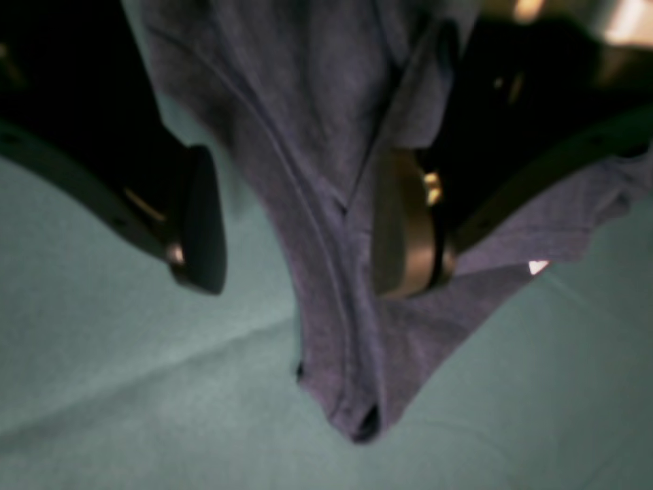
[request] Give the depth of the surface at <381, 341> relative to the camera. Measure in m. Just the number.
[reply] 0.173
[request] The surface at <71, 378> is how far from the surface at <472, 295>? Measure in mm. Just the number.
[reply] 206
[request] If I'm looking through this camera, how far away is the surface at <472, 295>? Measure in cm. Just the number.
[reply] 22.6
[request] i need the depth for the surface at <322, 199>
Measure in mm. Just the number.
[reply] 171
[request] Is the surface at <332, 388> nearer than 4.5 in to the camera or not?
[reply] No.
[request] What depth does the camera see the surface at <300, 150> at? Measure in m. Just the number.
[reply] 0.150
